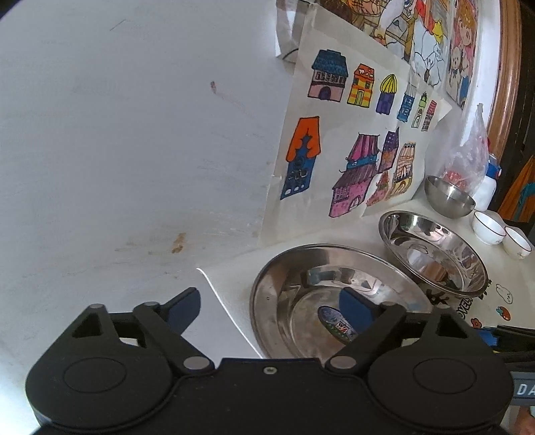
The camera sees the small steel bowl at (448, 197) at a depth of 38.4 centimeters.
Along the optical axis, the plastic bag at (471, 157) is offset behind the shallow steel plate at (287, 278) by 24.4 centimeters.
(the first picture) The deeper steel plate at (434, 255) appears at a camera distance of 28.0 centimeters.
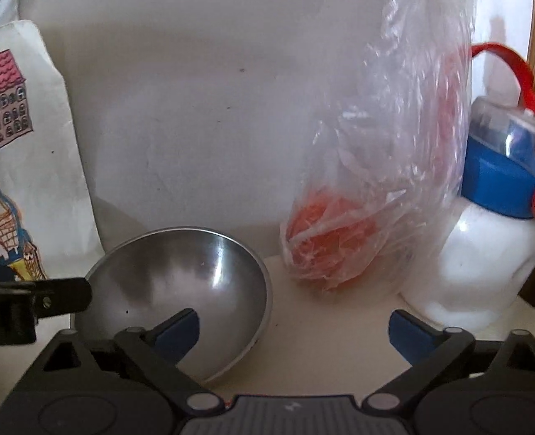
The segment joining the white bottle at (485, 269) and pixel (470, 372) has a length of 11.2 centimeters.
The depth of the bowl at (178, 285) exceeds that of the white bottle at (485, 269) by 5.7 centimeters.
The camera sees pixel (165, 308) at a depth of 20.0 centimeters.
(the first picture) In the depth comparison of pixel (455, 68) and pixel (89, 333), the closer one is pixel (89, 333).
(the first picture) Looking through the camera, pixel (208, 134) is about 16.0 centimeters away.
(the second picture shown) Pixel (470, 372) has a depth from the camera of 6.7 centimeters.
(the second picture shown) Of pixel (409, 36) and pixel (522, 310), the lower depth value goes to pixel (409, 36).
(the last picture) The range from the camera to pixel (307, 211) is 21.0 centimeters.
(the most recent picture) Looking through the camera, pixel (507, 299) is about 16.6 centimeters away.
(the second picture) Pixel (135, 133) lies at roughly 18.2 centimeters from the camera.
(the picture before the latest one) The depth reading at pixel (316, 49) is 16.2 centimeters.
